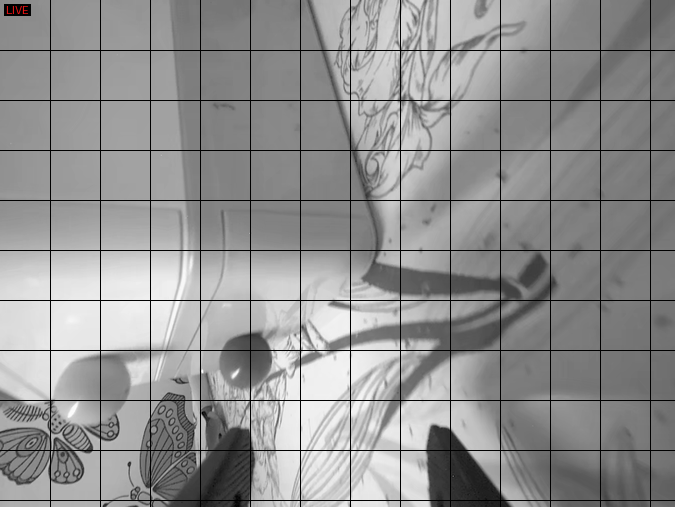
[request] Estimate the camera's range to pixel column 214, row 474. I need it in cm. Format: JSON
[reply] {"value_cm": 7.5}
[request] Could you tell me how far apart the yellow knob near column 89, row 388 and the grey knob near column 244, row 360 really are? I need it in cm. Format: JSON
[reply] {"value_cm": 6.7}
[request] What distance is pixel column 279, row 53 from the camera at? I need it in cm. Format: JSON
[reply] {"value_cm": 15.8}
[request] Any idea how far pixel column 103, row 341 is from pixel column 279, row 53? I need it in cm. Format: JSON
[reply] {"value_cm": 14.0}
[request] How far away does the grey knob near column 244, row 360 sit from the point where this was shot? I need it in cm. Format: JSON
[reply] {"value_cm": 17.9}
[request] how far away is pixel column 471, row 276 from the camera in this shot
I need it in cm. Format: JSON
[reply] {"value_cm": 10.7}
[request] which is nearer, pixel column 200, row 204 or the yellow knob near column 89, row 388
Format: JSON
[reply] {"value": "pixel column 200, row 204"}
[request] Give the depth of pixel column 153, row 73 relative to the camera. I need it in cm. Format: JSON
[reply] {"value_cm": 11.9}
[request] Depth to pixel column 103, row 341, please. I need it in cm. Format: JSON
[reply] {"value_cm": 14.1}
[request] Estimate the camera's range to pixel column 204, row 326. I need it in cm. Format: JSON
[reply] {"value_cm": 15.5}
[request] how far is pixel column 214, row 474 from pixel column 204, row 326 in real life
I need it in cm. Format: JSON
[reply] {"value_cm": 8.8}
